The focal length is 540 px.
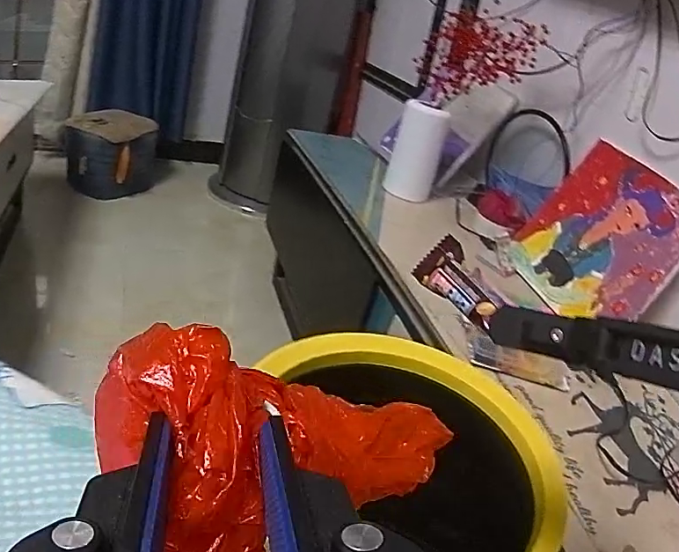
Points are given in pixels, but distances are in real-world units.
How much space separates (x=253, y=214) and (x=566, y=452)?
1520 millimetres

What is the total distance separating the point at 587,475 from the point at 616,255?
400 mm

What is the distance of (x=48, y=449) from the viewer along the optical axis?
0.219m

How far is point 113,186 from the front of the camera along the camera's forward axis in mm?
1697

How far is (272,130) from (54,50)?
87.2 centimetres

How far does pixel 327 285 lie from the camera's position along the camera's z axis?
104.5cm

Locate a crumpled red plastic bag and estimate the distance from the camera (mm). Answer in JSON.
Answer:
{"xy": [222, 425], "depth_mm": 110}

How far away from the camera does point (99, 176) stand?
1664mm

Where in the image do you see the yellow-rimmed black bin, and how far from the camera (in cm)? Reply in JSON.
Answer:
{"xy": [522, 420], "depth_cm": 44.3}

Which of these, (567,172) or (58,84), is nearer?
(567,172)

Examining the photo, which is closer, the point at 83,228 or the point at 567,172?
the point at 567,172

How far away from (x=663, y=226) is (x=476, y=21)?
1.862ft

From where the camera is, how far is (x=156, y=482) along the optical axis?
0.272 ft

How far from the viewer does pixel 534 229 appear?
94.4 cm

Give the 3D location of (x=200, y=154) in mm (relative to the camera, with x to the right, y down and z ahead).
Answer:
(-562, -510, 2157)

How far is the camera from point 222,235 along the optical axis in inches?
67.02

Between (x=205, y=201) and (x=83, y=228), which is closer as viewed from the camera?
(x=83, y=228)

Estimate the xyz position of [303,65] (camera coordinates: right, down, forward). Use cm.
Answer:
(-9.7, -71.7, 175.2)

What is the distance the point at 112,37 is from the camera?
1.731 metres
